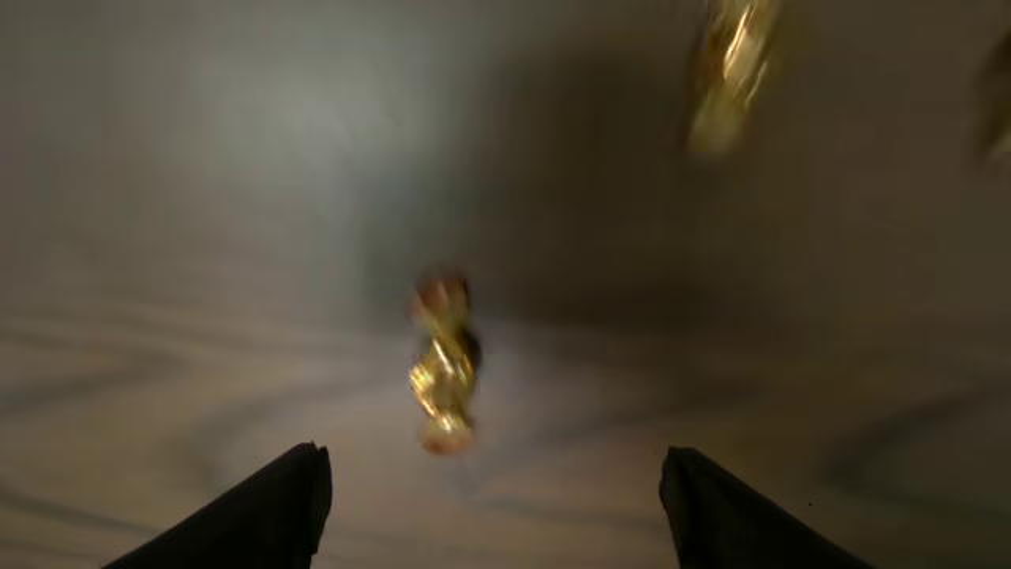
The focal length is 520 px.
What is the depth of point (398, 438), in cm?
17.6
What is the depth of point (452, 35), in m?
0.140
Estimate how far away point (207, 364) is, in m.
0.168
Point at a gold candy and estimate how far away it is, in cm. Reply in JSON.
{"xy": [441, 384], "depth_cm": 16.9}
